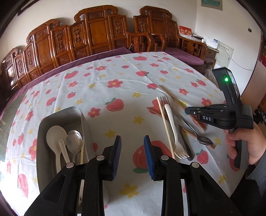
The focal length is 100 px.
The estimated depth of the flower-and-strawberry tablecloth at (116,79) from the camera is 0.360 m.
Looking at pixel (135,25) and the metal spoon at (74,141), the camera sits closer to the metal spoon at (74,141).
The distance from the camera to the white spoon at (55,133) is 0.181 m.
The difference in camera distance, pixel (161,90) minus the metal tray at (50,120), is 0.131 m.
